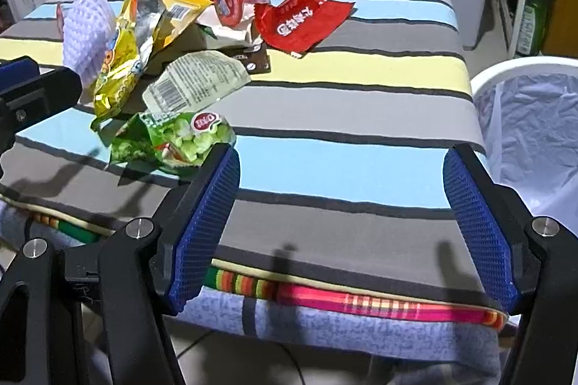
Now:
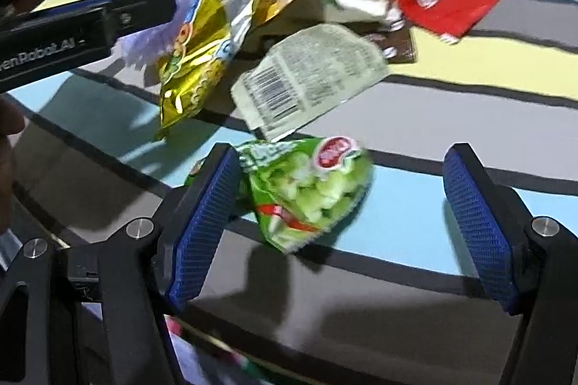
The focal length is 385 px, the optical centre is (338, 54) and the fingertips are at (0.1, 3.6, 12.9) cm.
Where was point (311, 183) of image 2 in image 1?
[190, 139]
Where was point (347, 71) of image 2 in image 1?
[219, 79]
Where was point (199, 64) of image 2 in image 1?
[119, 77]
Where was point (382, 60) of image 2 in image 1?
[244, 71]
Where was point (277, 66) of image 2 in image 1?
[171, 77]
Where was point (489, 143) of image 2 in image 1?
[316, 116]
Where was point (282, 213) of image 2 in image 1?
[170, 149]
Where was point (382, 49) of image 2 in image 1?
[245, 64]
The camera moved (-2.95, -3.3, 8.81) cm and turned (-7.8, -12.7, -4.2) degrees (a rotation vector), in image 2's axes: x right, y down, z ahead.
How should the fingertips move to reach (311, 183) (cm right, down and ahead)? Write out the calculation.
In image 1: (190, 139)
Lens distortion: large, but it mostly cancels out here
Corrected for the turn = (190, 139) rotated by (7.8, 12.7, 4.2) degrees = (280, 75)
Shift in y = 75 - 183 = -108 px
Pixels from centre = 75 - 54 = 21 px
Depth = (focal length × move down - pixels from centre × move ahead) / shift = (385 × (-3.3) - 21 × 8.81) / (-108) = (-1270.5 - 185.01) / (-108) = -1455.51 / (-108) = 13.5 cm
Right of the camera ≈ -1.0 cm
Down from the camera ≈ 4.7 cm
Offset = (right, down, depth) - fingertips = (-1.0, 4.7, 13.5) - (0.1, 3.6, 12.9) = (-1.1, 1.1, 0.6) cm
Between the fingers? maybe
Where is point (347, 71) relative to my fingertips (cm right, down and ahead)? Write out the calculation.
In image 1: (219, 79)
Lens distortion: small
Corrected for the turn = (219, 79) rotated by (7.8, 12.7, 4.2) degrees = (308, 21)
Shift in y = 21 - 71 = -50 px
Pixels from centre = 21 - 54 = -33 px
Depth = (focal length × move down - pixels from centre × move ahead) / shift = (385 × (-3.3) - (-33) × 8.81) / (-50) = (-1270.5 - (-290.73)) / (-50) = -979.77 / (-50) = 19.6 cm
Right of the camera = (x - centre x) × depth / focal length = (347 - 338) × 19.6 / 385 = 0.5 cm
Down from the camera = (y - centre y) × depth / focal length = (71 - 54) × 19.6 / 385 = 0.9 cm
Offset = (right, down, depth) - fingertips = (0.5, 0.9, 19.6) - (0.1, 3.6, 12.9) = (0.4, -2.7, 6.7) cm
Between the fingers? no
